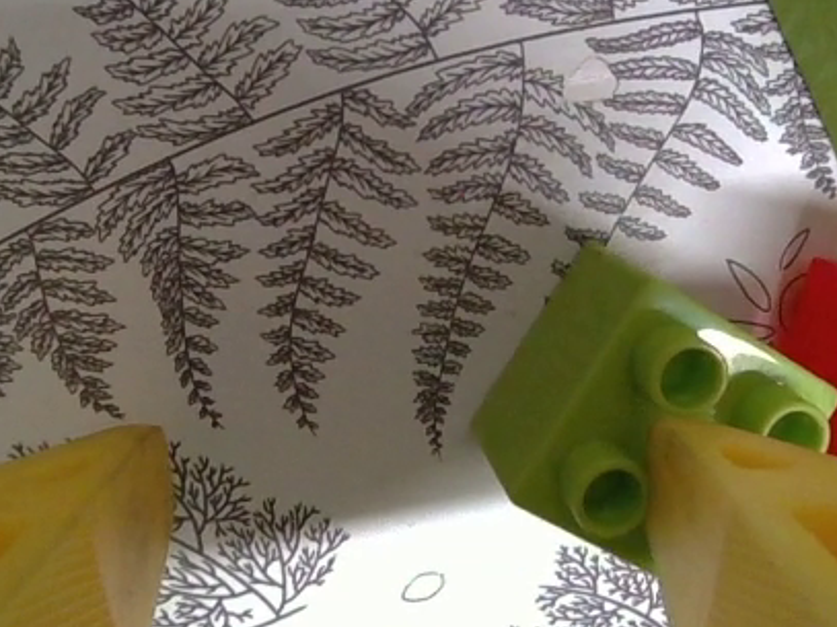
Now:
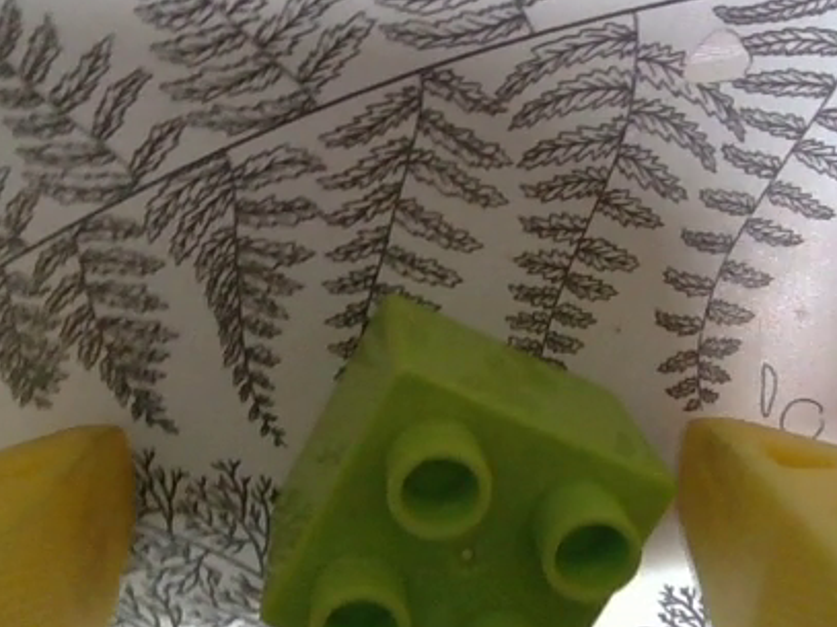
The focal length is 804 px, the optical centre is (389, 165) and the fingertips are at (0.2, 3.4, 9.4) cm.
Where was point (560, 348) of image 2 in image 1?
[464, 332]
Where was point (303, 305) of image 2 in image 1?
[238, 297]
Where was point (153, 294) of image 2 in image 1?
[102, 289]
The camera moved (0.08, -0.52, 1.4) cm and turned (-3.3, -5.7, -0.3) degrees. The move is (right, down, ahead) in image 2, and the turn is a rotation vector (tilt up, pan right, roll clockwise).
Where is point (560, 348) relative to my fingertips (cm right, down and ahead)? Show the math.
Same point in image 1: (464, 332)
Lens distortion: small
Corrected for the turn = (464, 332) rotated by (3.3, 5.7, 0.3) degrees = (544, 287)
Disparity in y = 287 - 348 = -61 px
Pixels from centre = 287 - 165 = 122 px
Depth = (focal length * move down - pixels from centre * move ahead) / disparity = (804 * (-0.52) - 122 * 1.4) / (-61) = (-418.08 - 170.8) / (-61) = -588.88 / (-61) = 9.7 cm
Right of the camera = (x - centre x) * depth / focal length = (560 - 389) * 9.7 / 804 = 2.1 cm
Down from the camera = (y - centre y) * depth / focal length = (348 - 165) * 9.7 / 804 = 2.2 cm
Offset = (right, down, depth) - fingertips = (2.1, 2.2, 9.7) - (0.2, 3.4, 9.4) = (1.9, -1.2, 0.3) cm
Between the fingers? maybe
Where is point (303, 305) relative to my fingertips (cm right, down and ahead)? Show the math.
Same point in image 1: (238, 297)
Lens distortion: small
Corrected for the turn = (238, 297) rotated by (3.3, 5.7, 0.3) degrees = (320, 248)
Disparity in y = 248 - 305 = -57 px
Pixels from centre = 248 - 165 = 83 px
Depth = (focal length * move down - pixels from centre * move ahead) / disparity = (804 * (-0.52) - 83 * 1.4) / (-57) = (-418.08 - 116.2) / (-57) = -534.28 / (-57) = 9.4 cm
Right of the camera = (x - centre x) * depth / focal length = (303 - 389) * 9.4 / 804 = -1.0 cm
Down from the camera = (y - centre y) * depth / focal length = (305 - 165) * 9.4 / 804 = 1.6 cm
Offset = (right, down, depth) - fingertips = (-1.0, 1.6, 9.4) - (0.2, 3.4, 9.4) = (-1.2, -1.8, 0.0) cm
Between the fingers? maybe
